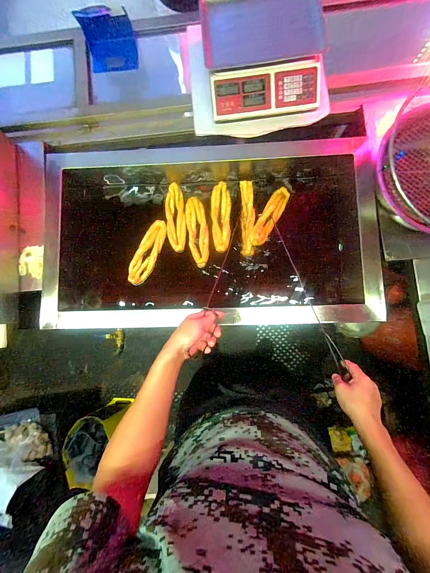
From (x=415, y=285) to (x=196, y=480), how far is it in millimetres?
738

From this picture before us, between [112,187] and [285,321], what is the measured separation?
0.714 metres

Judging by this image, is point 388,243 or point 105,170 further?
point 105,170

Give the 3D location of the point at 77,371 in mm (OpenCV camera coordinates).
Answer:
(-682, 423, 1192)

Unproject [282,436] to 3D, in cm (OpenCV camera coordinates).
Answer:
(10.2, 22.6, 36.0)

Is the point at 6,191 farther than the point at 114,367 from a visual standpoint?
No

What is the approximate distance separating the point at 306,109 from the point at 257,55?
239mm

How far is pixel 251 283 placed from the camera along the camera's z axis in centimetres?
78.8

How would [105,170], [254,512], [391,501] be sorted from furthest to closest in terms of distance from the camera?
1. [105,170]
2. [391,501]
3. [254,512]

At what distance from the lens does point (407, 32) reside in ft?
3.517

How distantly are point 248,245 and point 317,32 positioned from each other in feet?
1.991

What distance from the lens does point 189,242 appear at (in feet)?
2.609

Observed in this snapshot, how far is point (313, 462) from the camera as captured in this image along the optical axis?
1.071 ft

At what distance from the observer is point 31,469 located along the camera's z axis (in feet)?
3.124

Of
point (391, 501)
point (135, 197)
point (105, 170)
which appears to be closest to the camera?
point (391, 501)

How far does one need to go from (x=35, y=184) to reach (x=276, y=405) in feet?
3.235

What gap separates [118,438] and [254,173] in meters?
0.799

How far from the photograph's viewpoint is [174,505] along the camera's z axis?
24.1 cm

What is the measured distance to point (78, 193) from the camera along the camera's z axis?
2.419 ft

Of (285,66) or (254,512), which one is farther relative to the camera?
(285,66)

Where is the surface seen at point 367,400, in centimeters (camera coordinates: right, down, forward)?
(28.9, 21.7, 45.3)

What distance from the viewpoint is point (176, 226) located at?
0.798 meters

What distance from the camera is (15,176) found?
0.730 meters
